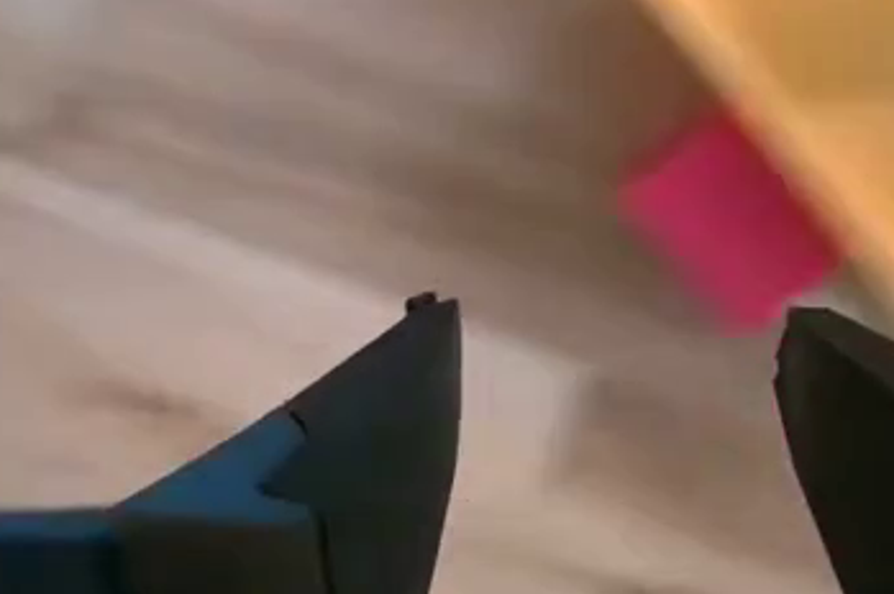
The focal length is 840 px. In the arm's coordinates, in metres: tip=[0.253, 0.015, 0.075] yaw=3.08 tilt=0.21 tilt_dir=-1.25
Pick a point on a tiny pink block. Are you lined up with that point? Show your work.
Tiny pink block: at (731, 216)
Spot straight below the gripper: (625, 208)
Error right in the picture ≈ 0.023 m
Error up in the picture ≈ 0.000 m
Picture right, in the arm's axes = (cos(yaw), sin(yaw)) = (cos(3.08), sin(3.08)) = (-0.998, 0.062)
Picture up, in the arm's axes = (-sin(yaw), cos(yaw)) = (-0.062, -0.998)
Move = error right × picture right + error up × picture up = 0.023 × (-0.998, 0.062) + 0.000 × (-0.062, -0.998) = (-0.023, 0.001) m
Target = tip + move = (0.253, 0.015) + (-0.023, 0.001) = (0.230, 0.016) m
Distance to move = √((-0.023)² + 0.001²) = 0.023 m
Lined up (within 0.02 m)? 0.023 ≥ 0.02, so no
